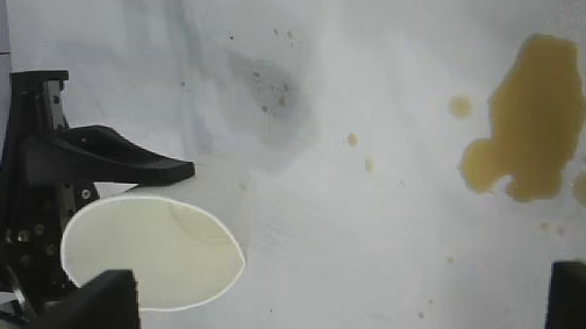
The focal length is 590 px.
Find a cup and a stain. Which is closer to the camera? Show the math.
Cup: at (179, 234), depth: about 30.2 cm
Stain: at (538, 108), depth: about 26.3 cm
Compare the depths: 26.3 < 30.2
Closer: stain
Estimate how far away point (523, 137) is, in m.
0.27
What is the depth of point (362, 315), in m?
0.36
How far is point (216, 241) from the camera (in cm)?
30.0
